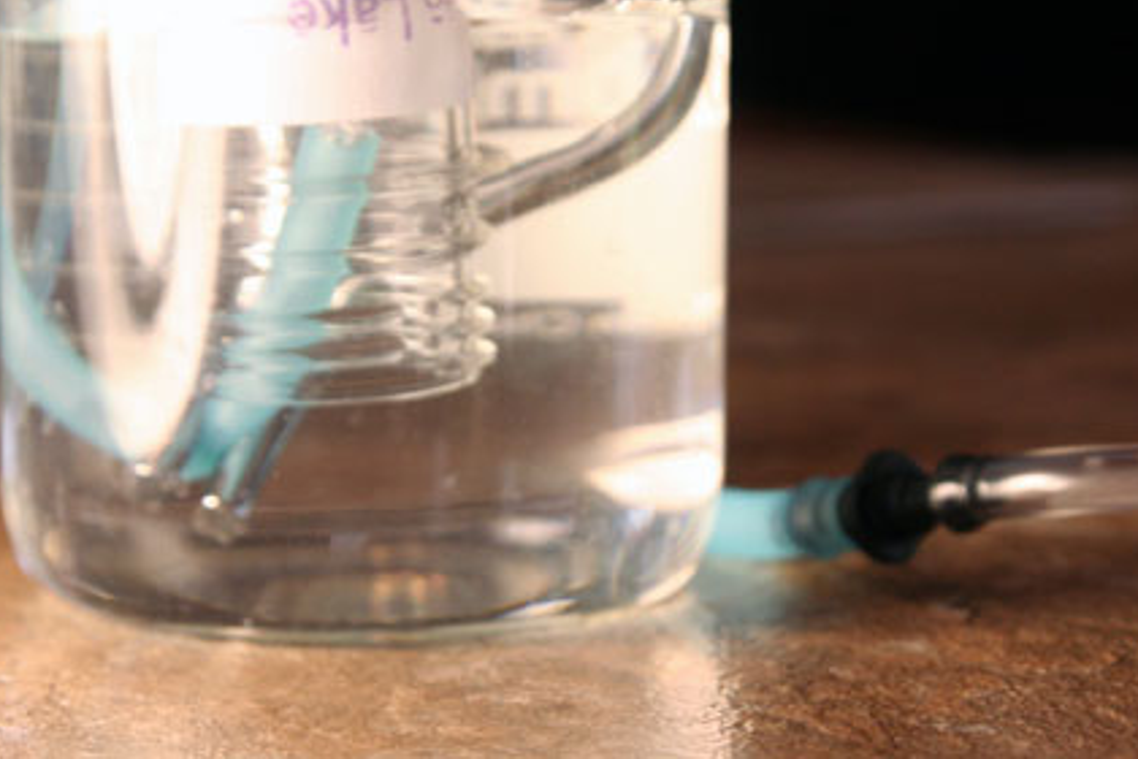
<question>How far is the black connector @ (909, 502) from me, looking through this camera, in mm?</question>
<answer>That's 362 mm.</answer>
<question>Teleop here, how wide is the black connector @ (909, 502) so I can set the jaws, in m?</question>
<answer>Approximately 0.012 m.</answer>
